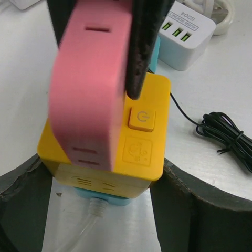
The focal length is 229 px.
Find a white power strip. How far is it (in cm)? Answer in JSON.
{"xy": [188, 31], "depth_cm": 20.9}
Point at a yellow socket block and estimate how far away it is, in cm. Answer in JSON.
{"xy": [143, 149], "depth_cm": 9.1}
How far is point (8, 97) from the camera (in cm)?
21.8
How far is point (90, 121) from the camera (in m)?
0.056
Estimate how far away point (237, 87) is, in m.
0.221
